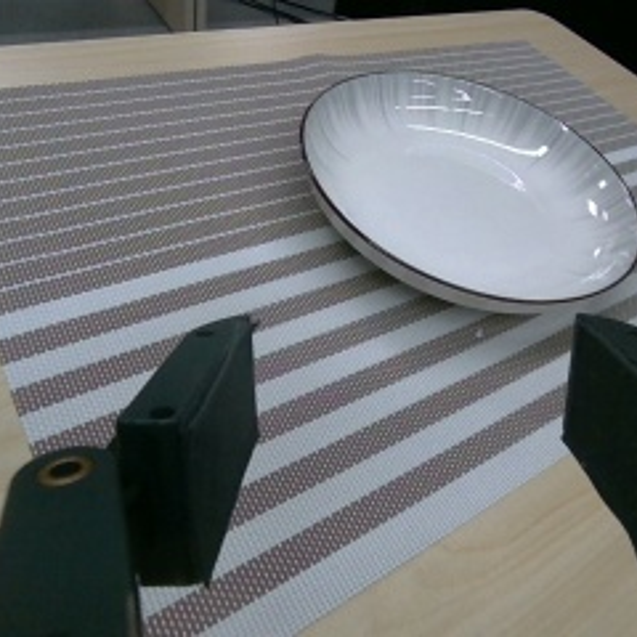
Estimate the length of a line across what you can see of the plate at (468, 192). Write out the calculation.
Physical size ≈ 17.7 cm
Edges: (306, 112), (627, 273)
Size in pixels = √((627 - 306)² + (273 - 112)²) = 359 px
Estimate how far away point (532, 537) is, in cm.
21.0
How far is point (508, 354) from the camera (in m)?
0.263
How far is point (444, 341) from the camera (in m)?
0.259
